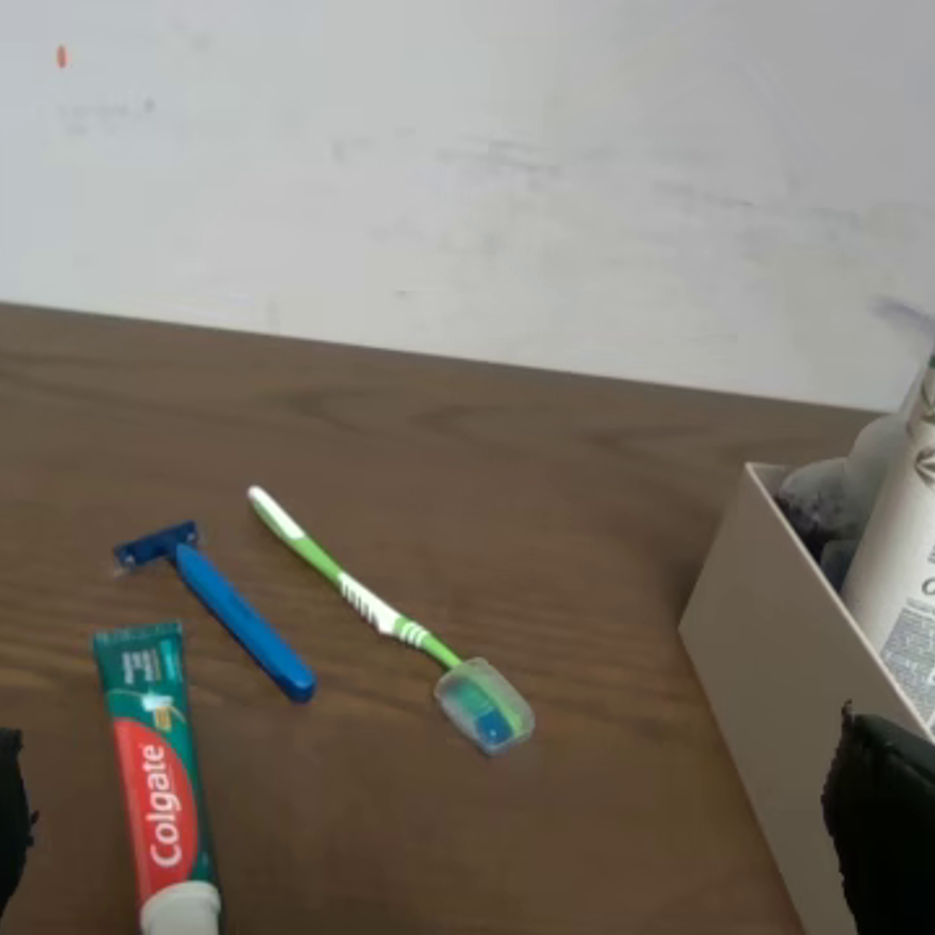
Question: The green-and-white toothbrush near x=484, y=702 sits on which side of the fingers, left or right? Use a full sentence.
Answer: The side of the gripper that the green-and-white toothbrush near x=484, y=702 is on is the right.

Question: Lateral shift needed to align the end effector with the toothpaste tube near x=136, y=653? Answer in cm. No need to be exact. Use a full sentence.
Answer: The lateral move that lines the hand up with the toothpaste tube near x=136, y=653 is 10 cm left.

Question: Ignoring left-right and up-down, how far ahead of the fingers along the tool axis is the toothpaste tube near x=136, y=653? Answer in cm. No need to be exact. Use a full sentence.
Answer: The gripper's remaining advance to be level with the toothpaste tube near x=136, y=653 is 18 cm.

Question: How far must you still advance to be level with the green-and-white toothbrush near x=484, y=702? Answer in cm. No need to be exact. Use a full sentence.
Answer: In the pointing direction, the distance still to close between the jaws and the green-and-white toothbrush near x=484, y=702 is 18 cm.

